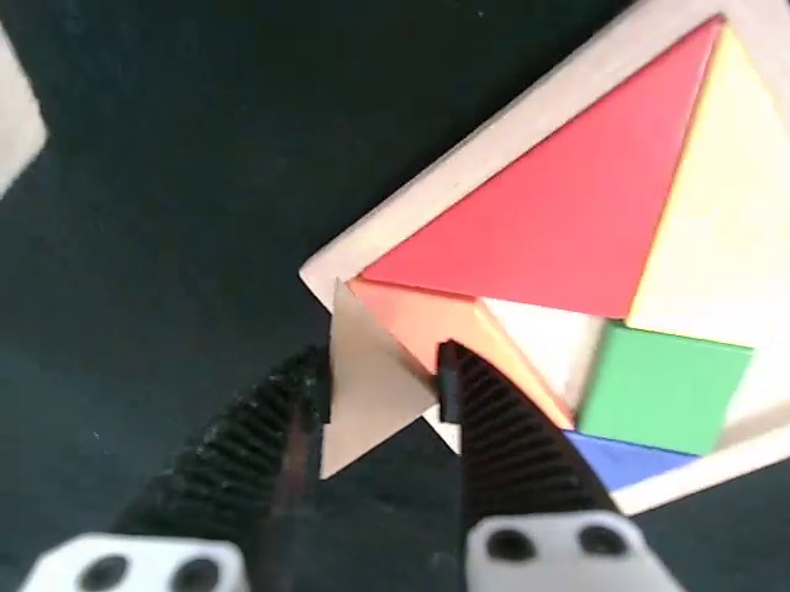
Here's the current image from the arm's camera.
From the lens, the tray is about 5.2in away.
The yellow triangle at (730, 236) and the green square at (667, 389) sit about 1.8in from each other.
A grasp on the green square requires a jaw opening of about 1.4in.
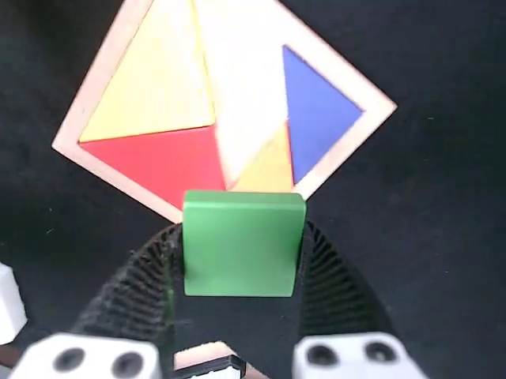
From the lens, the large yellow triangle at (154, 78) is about 6.5in away.
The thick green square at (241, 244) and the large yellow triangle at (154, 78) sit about 3.6in from each other.
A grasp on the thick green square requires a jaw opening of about 1.5in.
